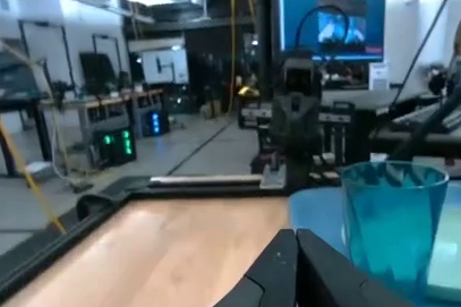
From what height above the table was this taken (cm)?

about 26.1 centimetres

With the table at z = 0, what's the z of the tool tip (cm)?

about 20.7 centimetres

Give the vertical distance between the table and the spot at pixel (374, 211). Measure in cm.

about 14.3 centimetres

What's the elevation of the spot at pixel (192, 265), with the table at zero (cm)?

about 0.0 centimetres

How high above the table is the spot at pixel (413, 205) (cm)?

about 15.0 centimetres

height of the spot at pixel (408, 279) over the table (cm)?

about 7.7 centimetres

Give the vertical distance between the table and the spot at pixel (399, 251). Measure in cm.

about 10.7 centimetres

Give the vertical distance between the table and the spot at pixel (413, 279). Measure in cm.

about 7.6 centimetres

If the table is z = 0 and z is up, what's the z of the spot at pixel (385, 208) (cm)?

about 14.6 centimetres

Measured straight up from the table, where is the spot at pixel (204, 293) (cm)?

about 0.0 centimetres

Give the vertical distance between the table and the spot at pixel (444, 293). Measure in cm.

about 2.7 centimetres

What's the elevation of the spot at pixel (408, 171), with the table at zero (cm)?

about 15.8 centimetres

